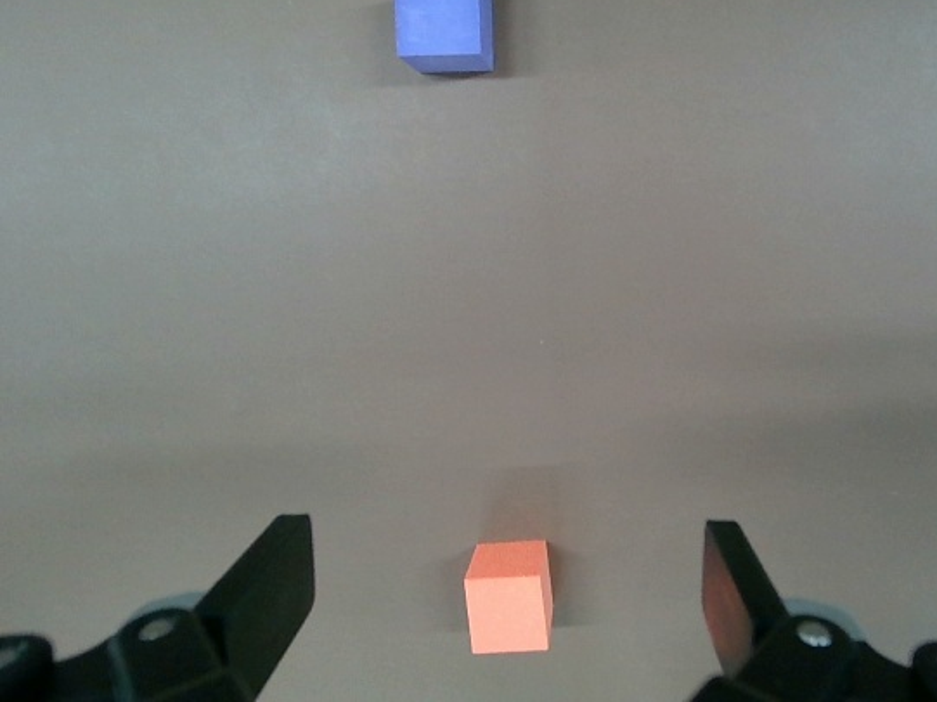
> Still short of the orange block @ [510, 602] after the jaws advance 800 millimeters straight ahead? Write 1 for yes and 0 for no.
0
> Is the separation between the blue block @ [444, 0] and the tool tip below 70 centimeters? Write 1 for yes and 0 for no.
1
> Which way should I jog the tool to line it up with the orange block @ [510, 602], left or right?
left
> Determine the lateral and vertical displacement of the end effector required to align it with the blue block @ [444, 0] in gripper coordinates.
left: 65 millimeters / up: 222 millimeters
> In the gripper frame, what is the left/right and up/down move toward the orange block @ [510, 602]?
left: 24 millimeters / down: 223 millimeters
